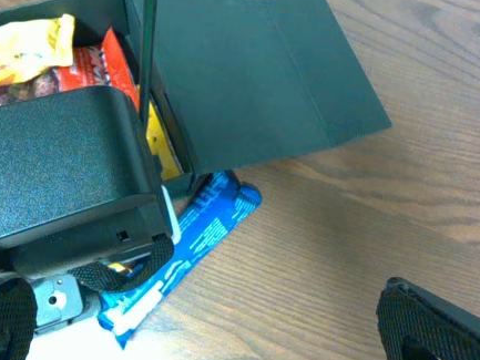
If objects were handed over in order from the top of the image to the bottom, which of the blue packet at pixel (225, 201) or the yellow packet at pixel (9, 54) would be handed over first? the yellow packet
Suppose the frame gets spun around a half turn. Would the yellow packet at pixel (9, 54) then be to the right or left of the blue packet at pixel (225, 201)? right
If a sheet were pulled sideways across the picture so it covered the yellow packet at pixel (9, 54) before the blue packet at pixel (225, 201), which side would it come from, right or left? left
